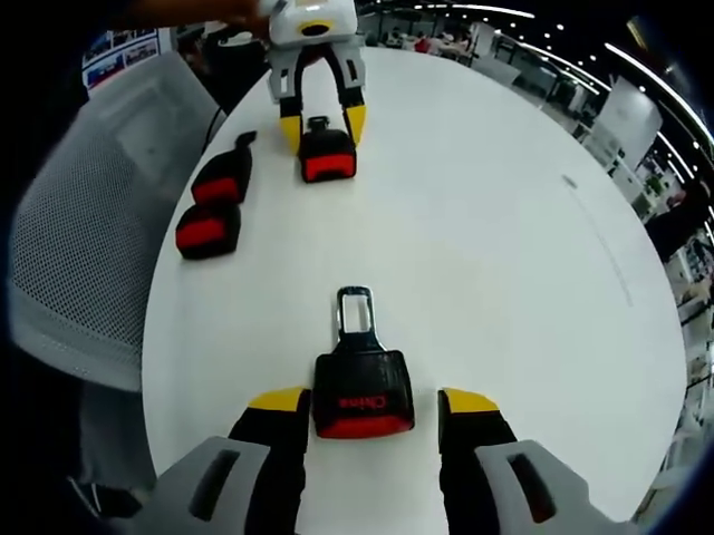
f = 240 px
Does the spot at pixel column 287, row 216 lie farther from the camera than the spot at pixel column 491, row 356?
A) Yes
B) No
A
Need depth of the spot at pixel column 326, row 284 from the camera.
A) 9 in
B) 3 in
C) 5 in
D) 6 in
D
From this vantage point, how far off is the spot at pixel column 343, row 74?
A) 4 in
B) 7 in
B
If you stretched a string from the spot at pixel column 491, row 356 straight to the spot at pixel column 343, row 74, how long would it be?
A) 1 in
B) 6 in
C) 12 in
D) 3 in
C
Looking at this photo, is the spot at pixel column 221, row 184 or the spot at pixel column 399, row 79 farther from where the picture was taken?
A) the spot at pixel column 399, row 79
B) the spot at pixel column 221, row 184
A
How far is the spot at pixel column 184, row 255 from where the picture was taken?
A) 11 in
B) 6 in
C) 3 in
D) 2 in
B
